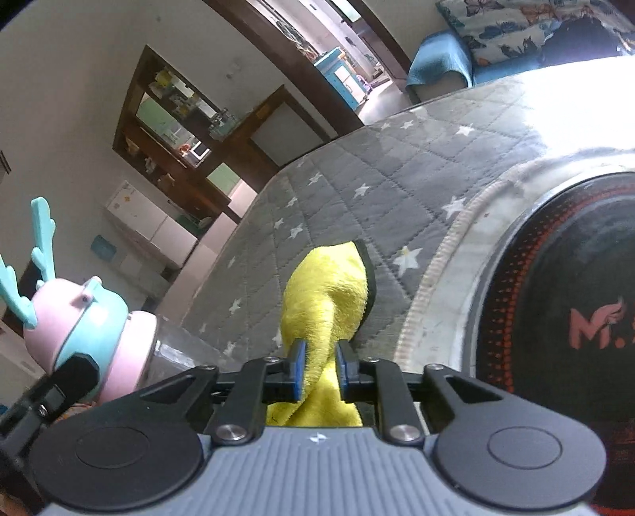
Q1. camera to the round black dish near (556, 318) distance pls
Not visible? Then just say 'NOT_FOUND'.
A1. 4.8in

